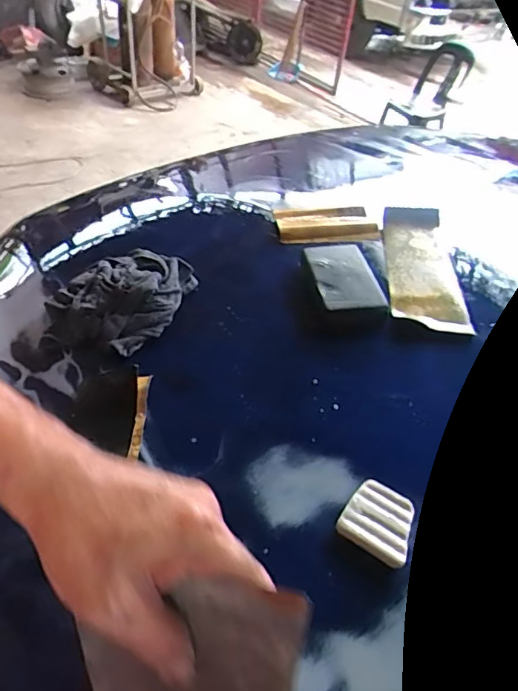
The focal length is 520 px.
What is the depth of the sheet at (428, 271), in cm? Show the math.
Edges: (398, 207), (436, 331)
Physical span ≈ 16.4 cm
Span in the image = √((436 - 398)² + (331 - 207)²) = 130 px
Depth = focal length × physical span / span in the image = 520 × 16.4 / 130 = 65.6 cm
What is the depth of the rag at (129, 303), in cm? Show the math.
Edges: (48, 348), (178, 257)
Physical span ≈ 18.1 cm
Span in the image = √((178 - 48)² + (348 - 257)²) = 159 px
Depth = focal length × physical span / span in the image = 520 × 18.1 / 159 = 59.2 cm
